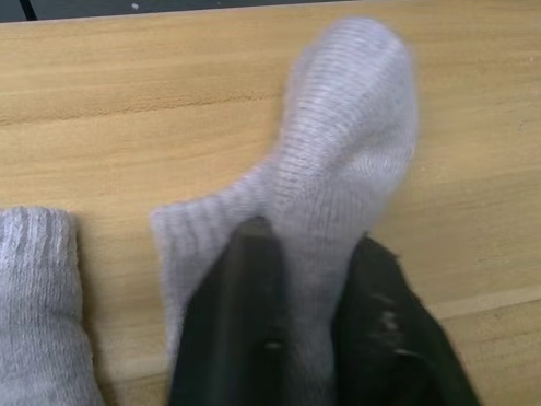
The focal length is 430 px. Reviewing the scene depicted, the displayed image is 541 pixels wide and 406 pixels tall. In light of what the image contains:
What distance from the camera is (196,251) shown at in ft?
0.313

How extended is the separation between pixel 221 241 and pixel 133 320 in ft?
0.101

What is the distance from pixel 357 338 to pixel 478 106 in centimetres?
10.9

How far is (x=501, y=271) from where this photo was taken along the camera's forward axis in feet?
0.391

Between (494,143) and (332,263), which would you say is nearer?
(332,263)

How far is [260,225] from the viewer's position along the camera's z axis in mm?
82

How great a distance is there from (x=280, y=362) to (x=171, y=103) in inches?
3.61

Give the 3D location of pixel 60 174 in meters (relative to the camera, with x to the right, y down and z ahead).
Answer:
(-0.059, -0.008, 0.119)

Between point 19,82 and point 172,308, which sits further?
point 19,82

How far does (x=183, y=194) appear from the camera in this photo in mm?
119

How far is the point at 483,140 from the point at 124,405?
0.420 feet

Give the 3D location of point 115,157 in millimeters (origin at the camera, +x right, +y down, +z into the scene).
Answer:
(-44, -13, 122)

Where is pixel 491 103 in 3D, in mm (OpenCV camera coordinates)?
(74, -33, 146)

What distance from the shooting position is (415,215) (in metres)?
0.125

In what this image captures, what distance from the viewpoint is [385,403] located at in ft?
0.209

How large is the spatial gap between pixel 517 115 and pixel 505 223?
0.042 meters

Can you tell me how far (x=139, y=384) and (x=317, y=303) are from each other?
0.050 meters

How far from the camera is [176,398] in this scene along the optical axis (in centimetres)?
6.1

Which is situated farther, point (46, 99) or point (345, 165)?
point (46, 99)

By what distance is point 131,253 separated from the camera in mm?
111

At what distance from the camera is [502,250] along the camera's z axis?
122 mm
